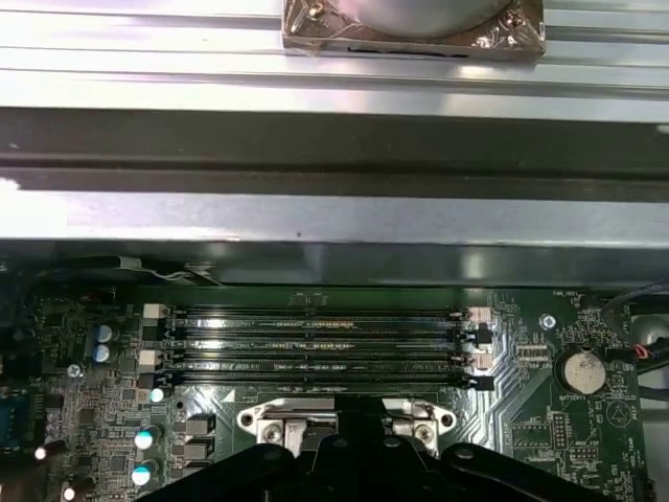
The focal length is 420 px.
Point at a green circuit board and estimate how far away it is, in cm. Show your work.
Location: (579, 436)
Edges: (48, 393), (637, 393)
Apparent span = 637 − 48 = 589 px
Real span ≈ 28.6 cm
Distance from the camera = focal length × real span / apparent span = 420 × 28.6 / 589 = 20.4 cm
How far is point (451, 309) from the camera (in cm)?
20.4
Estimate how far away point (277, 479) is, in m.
0.101
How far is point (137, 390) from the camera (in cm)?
19.6
